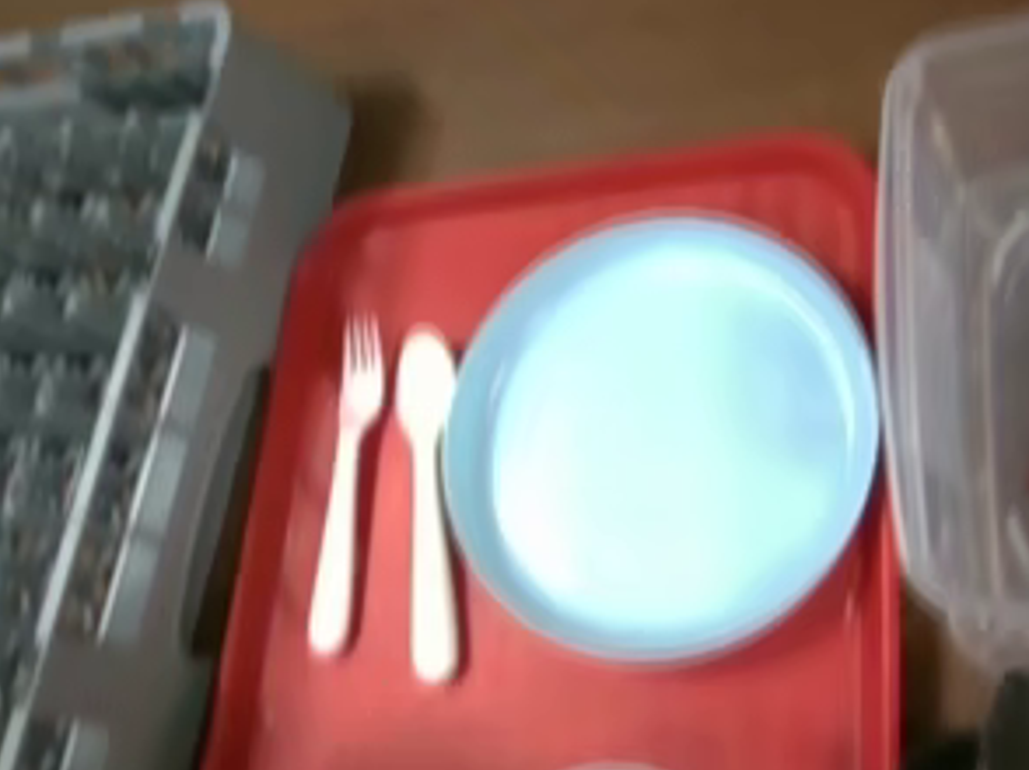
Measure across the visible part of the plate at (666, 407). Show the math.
Physical size ≈ 18.2 cm
Edges: (659, 218), (659, 659)
Size in the image = 659 - 218 = 441 px
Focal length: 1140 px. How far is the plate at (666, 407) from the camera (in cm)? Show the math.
Depth = focal length × physical size / size in the image = 1140 × 18.2 / 441 = 47.0 cm
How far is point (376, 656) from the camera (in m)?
0.506
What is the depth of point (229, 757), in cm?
51.8
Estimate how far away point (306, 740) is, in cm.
50.8
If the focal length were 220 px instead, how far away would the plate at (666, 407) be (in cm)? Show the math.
Depth = focal length × physical size / size in the image = 220 × 18.2 / 441 = 9.1 cm
